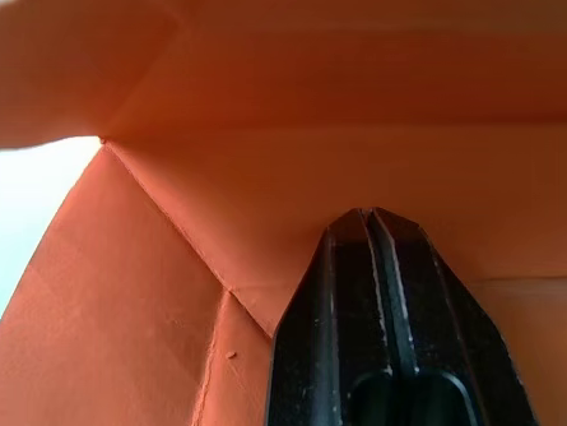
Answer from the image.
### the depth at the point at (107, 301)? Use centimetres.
The depth is 9.4 centimetres.

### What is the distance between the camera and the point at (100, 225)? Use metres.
Depth: 0.101 metres.

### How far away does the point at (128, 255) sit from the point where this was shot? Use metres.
Roughly 0.100 metres.

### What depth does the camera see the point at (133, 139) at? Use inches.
Roughly 4.3 inches.

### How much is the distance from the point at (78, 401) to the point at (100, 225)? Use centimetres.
Roughly 3.3 centimetres in a straight line.

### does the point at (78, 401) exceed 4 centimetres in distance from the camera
yes

